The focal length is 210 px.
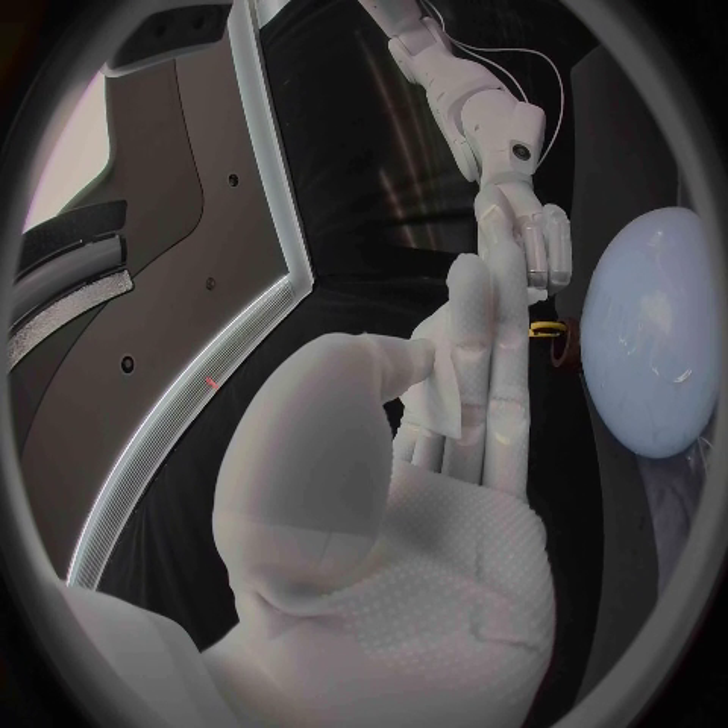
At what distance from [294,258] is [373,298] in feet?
2.256

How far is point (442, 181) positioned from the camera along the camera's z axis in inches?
32.14

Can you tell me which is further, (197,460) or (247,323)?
(247,323)

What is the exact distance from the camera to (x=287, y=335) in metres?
1.287

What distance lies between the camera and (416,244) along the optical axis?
1.072m

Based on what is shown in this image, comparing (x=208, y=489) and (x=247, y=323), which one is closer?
(x=208, y=489)

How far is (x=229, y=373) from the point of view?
3.795 feet

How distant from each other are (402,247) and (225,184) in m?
1.165

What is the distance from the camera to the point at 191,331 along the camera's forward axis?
939mm

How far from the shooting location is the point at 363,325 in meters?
1.154

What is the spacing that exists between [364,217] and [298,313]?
712 millimetres

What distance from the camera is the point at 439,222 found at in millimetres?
935

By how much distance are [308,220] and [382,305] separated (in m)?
0.822

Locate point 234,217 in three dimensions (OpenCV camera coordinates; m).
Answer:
(-0.832, -0.746, 1.011)

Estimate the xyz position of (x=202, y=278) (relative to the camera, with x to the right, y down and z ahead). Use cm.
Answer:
(-95.9, -40.8, 93.7)

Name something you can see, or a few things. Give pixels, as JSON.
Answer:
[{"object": "folded sheet face mask", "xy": [436, 387]}]

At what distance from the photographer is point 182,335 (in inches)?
35.28

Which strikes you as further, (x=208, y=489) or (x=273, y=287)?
(x=273, y=287)
